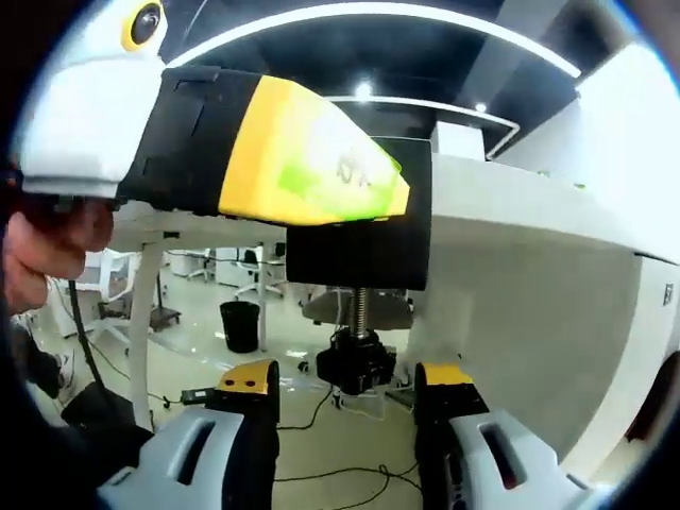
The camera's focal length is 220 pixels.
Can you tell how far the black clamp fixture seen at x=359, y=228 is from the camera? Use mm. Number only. 69
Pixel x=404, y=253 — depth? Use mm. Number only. 68
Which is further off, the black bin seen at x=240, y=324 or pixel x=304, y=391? black bin seen at x=240, y=324
